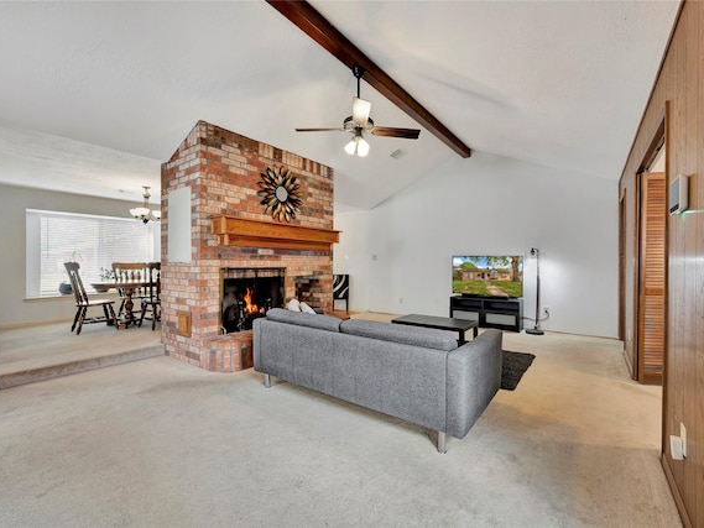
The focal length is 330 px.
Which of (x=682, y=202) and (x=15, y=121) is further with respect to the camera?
(x=15, y=121)

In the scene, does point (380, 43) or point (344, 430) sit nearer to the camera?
point (344, 430)

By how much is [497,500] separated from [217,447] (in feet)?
5.39

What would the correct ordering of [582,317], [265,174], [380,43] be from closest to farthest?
[380,43] < [265,174] < [582,317]

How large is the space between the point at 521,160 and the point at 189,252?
17.4 feet

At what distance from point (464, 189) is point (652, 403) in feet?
14.6

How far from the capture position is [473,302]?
19.0 feet

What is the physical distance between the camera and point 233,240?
12.5 feet

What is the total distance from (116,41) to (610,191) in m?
6.17

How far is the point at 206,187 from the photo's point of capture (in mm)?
3746

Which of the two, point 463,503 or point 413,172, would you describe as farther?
point 413,172

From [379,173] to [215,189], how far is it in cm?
303

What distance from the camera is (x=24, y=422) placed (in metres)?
2.51

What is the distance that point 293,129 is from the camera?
4.19m

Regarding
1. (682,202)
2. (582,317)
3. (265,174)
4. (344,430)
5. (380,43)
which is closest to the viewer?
(682,202)

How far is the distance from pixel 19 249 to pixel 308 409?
601 cm

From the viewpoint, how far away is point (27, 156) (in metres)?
4.26

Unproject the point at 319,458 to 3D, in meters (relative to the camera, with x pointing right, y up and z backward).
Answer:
(-0.18, -1.15, -1.99)

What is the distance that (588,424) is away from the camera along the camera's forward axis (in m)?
2.32

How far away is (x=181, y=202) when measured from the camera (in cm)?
394

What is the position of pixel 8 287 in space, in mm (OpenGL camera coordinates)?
(-5378, -368, -5528)

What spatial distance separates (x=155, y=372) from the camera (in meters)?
3.55

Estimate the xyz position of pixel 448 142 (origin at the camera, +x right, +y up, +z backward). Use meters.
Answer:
(1.53, 1.91, -5.16)
